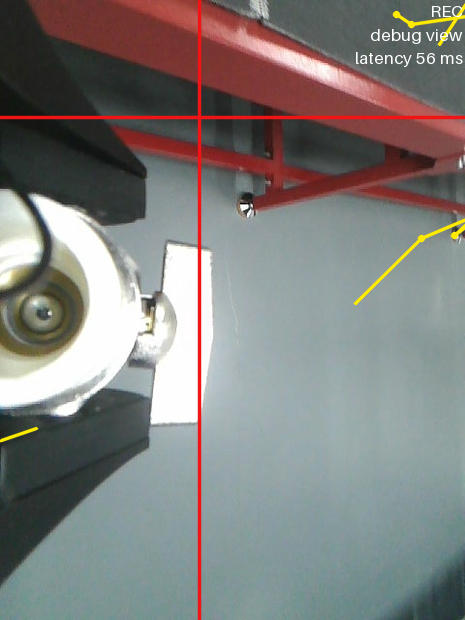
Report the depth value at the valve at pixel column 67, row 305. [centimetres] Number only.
13
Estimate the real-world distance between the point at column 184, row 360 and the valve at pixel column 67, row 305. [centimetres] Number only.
12
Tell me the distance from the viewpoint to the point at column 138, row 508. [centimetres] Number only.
130
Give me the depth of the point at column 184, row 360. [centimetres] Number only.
24
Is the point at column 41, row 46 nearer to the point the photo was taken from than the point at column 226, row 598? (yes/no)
Yes
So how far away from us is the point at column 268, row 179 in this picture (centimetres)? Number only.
141
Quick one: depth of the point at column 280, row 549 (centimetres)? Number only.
161
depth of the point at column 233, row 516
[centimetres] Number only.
149
